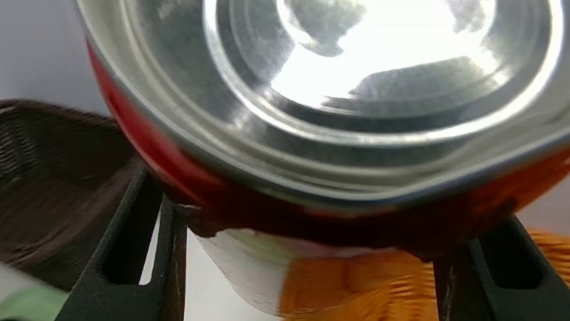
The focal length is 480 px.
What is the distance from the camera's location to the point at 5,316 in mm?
451

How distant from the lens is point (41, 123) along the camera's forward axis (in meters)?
0.60

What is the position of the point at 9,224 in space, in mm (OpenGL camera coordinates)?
(-342, -79, -576)

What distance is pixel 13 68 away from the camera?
603 millimetres

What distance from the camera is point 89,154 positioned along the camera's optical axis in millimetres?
576

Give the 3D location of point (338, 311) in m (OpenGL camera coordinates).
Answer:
(0.039, -0.111, -0.358)

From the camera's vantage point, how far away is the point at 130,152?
1.724 ft

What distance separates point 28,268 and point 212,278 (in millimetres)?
168

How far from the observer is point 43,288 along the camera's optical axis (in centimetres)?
47.1

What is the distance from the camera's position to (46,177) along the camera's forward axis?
2.132ft

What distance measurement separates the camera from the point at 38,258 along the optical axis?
0.39 metres

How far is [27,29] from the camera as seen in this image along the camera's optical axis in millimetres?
558

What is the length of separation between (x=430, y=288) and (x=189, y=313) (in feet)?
0.71

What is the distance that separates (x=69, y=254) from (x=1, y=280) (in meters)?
0.15

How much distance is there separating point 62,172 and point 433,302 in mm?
487

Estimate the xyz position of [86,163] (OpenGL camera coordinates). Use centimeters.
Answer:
(-24.8, -0.4, -58.8)
